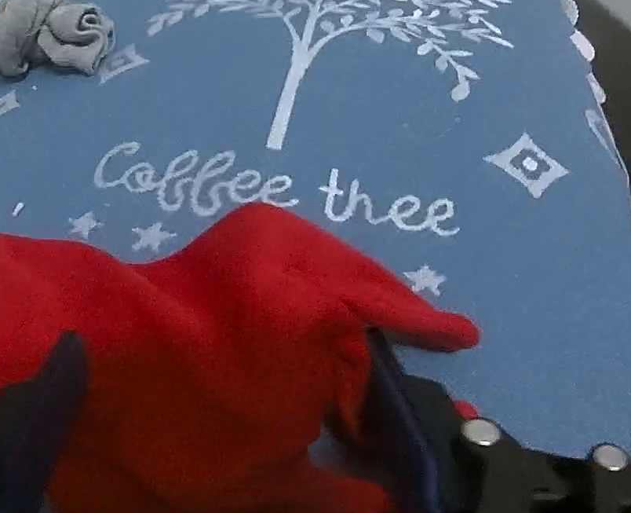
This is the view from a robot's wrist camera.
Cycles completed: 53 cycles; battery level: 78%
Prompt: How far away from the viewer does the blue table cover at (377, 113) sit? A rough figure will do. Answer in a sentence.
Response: Along the camera's viewing axis, the blue table cover at (377, 113) is 7 inches out.

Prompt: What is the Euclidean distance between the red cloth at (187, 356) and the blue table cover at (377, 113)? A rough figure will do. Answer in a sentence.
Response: The real-world distance between the red cloth at (187, 356) and the blue table cover at (377, 113) is approximately 5 inches.

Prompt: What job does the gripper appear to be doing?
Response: It seems to be grasping or handling a piece of fabric.

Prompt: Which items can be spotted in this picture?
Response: Red cloth, grey bundled fabric, printed blue cover, black gripper

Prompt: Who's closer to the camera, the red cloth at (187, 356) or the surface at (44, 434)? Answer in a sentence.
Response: Between the surface at (44, 434) and the red cloth at (187, 356), the nearer to the camera turns out to be the surface at (44, 434).

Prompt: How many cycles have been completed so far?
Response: 53 cycles

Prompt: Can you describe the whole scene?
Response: A black gripper is positioned around a crumpled red cloth lying on a blue surface. The surface is printed in white with a tree, stars, diamond shapes and lettering. A bunched-up piece of grey fabric sits in the upper left corner.

